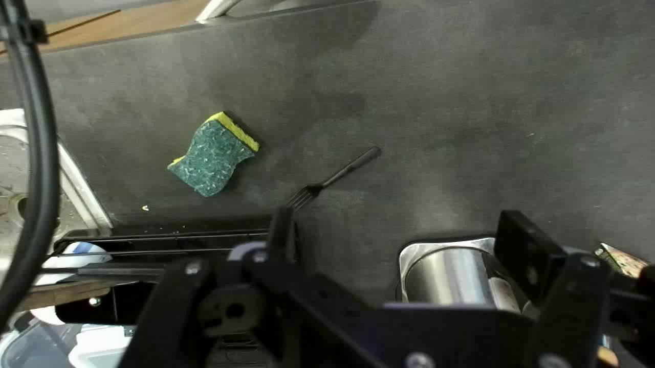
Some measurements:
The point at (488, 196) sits 53.9cm from the camera.
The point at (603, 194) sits 52.5cm from the camera.
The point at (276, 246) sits 12.5cm from the camera.
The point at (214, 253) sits 56.0cm from the camera.
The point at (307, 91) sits 46.4cm from the camera.
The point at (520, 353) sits 7.9cm from the camera.
